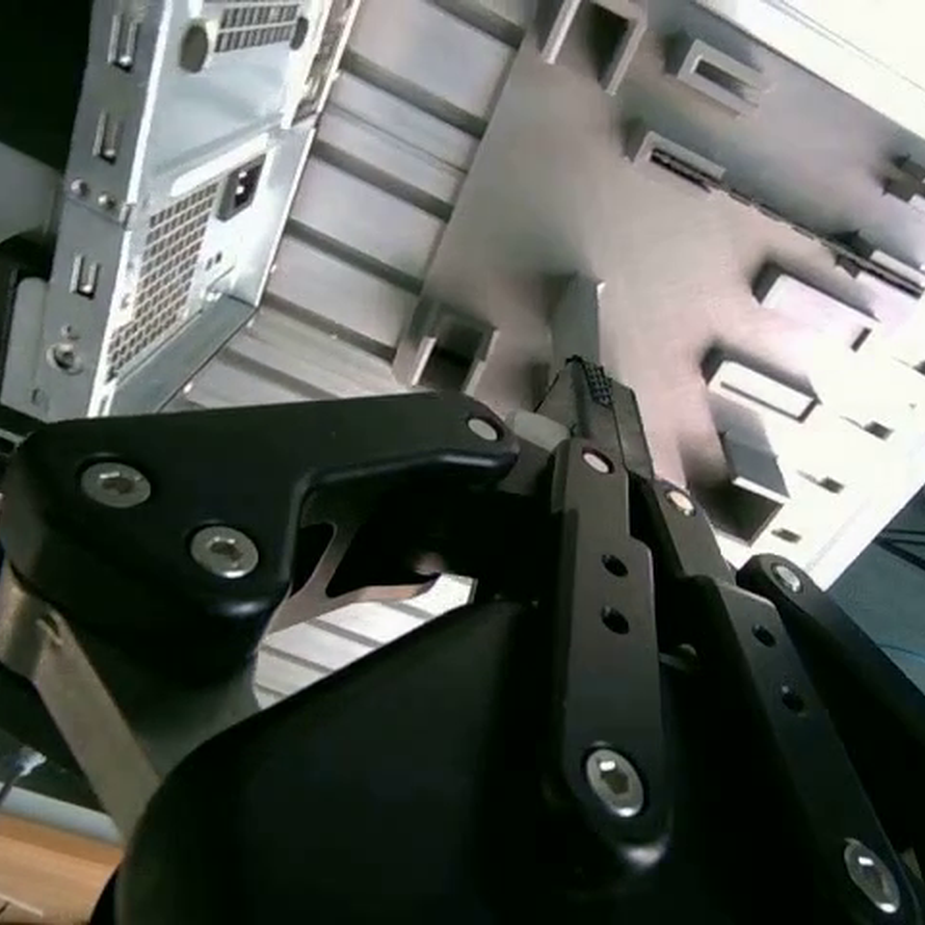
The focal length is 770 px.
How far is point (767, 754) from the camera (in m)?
0.077
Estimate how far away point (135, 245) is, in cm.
19.6
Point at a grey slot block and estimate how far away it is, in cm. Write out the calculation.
Pixel: (700, 66)
Endpoints: (672, 50), (754, 95)
Span in pixels = √((754 − 672)² + (95 − 50)²) = 94 px
Physical span ≈ 3.7 cm
Depth = focal length × physical span ÷ span in pixels = 770 × 3.7 ÷ 94 = 30.3 cm
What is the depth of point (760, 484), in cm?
37.0
